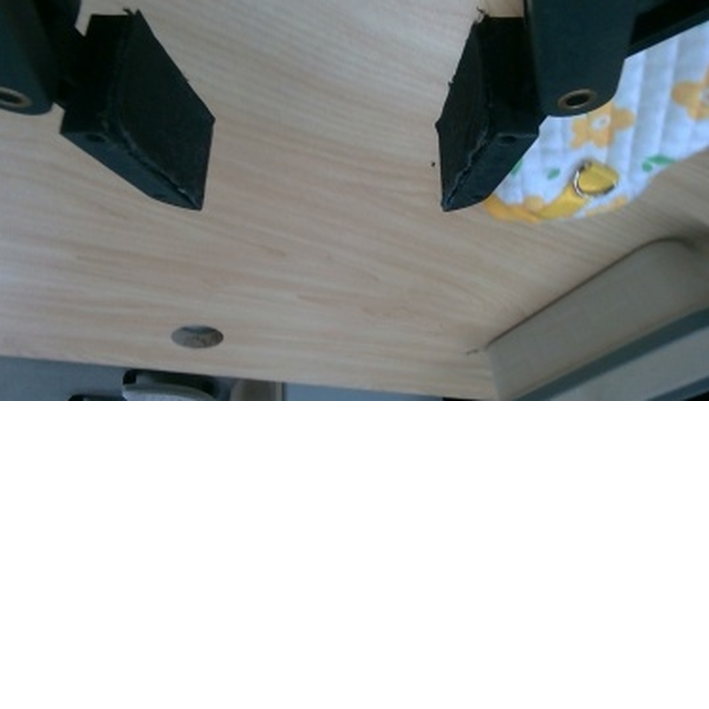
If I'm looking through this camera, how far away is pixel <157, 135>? 79 mm
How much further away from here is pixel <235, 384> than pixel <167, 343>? 1373 mm
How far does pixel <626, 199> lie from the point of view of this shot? 241 mm
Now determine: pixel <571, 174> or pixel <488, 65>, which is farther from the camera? Pixel <571, 174>
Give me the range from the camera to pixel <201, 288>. 347 mm
